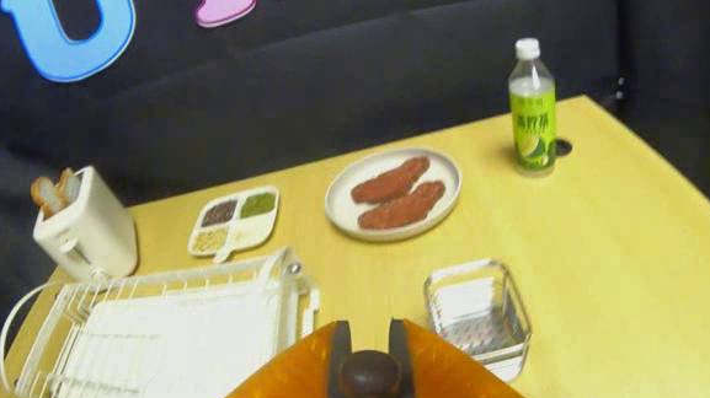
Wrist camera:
Could you figure out which of the table near (660, 296) and the spot at (640, 240) is farther away?
The spot at (640, 240).
Could you estimate how far the spot at (43, 55) is from the camera? Give it in cm.
Roughly 60.2 centimeters.
camera to the spot at (480, 123) distance pls
Give it in cm.
Roughly 69.0 centimeters.
depth from camera for the spot at (683, 55)
Give it in cm.
Roughly 60.3 centimeters.
Depth estimate for the spot at (151, 246), please. Give it in cm.
Roughly 67.3 centimeters.
Need depth of the spot at (126, 120) from the camera. Give it in cm.
Roughly 73.0 centimeters.
